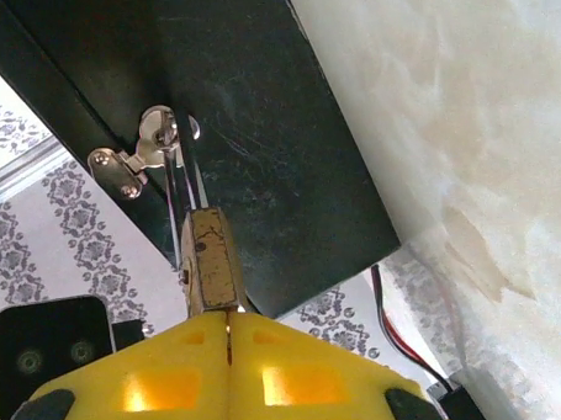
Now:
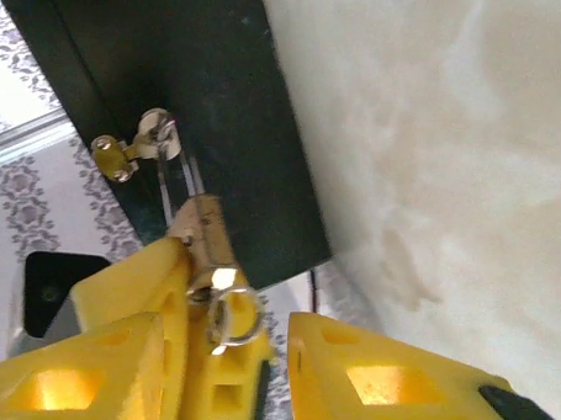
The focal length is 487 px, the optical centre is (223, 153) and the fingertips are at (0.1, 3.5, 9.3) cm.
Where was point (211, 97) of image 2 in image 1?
[221, 81]
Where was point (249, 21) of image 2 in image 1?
out of view
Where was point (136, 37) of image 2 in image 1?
[118, 24]
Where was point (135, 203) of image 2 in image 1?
[152, 221]
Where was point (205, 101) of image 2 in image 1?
[214, 87]
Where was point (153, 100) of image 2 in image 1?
[151, 97]
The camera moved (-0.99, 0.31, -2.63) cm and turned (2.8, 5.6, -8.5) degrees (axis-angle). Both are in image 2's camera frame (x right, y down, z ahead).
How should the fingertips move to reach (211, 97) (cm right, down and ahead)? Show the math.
Match in image 1: (221, 81)
Lens distortion: small
Without the rotation = (221, 81) rotated by (-2.8, -5.6, 8.5) degrees = (182, 102)
Shift in x = 182 - 211 = -29 px
Pixels from centre = 182 - 223 = -41 px
Depth = (focal length * move right - pixels from centre * move ahead) / shift = (487 * (-0.99) - (-41) * (-2.63)) / (-29) = (-482.13 - 107.83) / (-29) = -589.96 / (-29) = 20.3 cm
Right of the camera = (x - centre x) * depth / focal length = (211 - 223) * 20.3 / 487 = -0.5 cm
Down from the camera = (y - centre y) * depth / focal length = (97 - 153) * 20.3 / 487 = -2.3 cm
Offset = (right, down, depth) - fingertips = (-0.5, -2.3, 20.3) - (0.1, 3.5, 9.3) = (-0.6, -5.8, 11.0) cm
Between the fingers? no
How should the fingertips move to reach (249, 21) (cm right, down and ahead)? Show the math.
Match in image 1: out of view, so can't triangulate
Depth by eye: about 18.4 cm
Right of the camera = (x - centre x) * depth / focal length = (249 - 223) * 18.4 / 487 = 1.0 cm
Down from the camera = (y - centre y) * depth / focal length = (21 - 153) * 18.4 / 487 = -5.0 cm
Offset = (right, down, depth) - fingertips = (1.0, -5.0, 18.4) - (0.1, 3.5, 9.3) = (0.9, -8.5, 9.1) cm
Between the fingers? no
